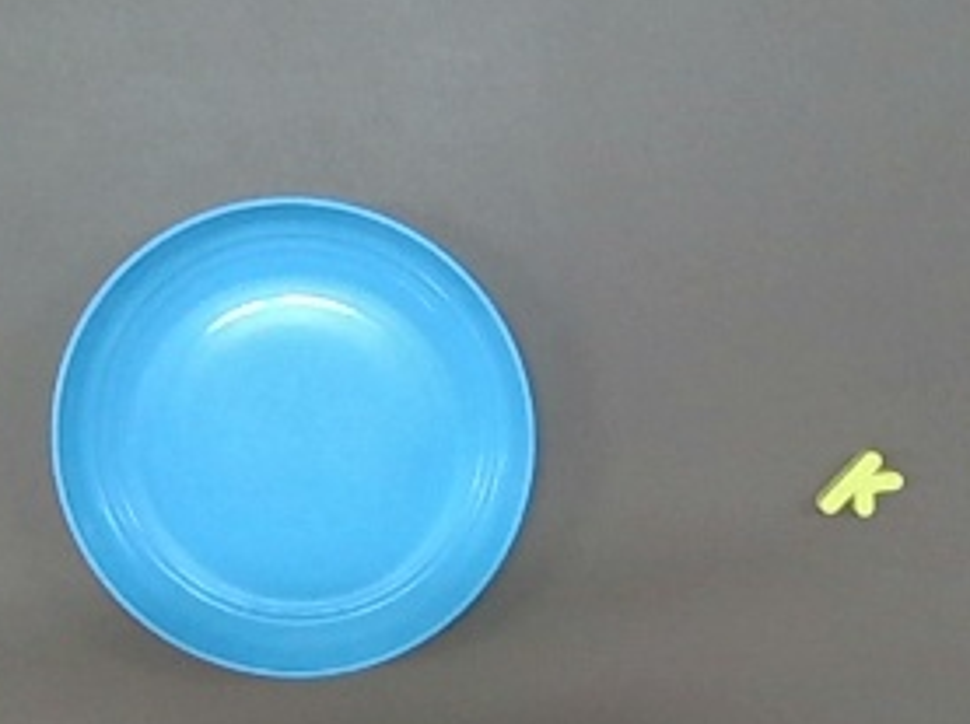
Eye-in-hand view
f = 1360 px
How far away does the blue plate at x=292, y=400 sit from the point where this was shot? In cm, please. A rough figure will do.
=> Around 57 centimeters
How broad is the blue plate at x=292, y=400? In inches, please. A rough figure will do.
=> Around 8 inches
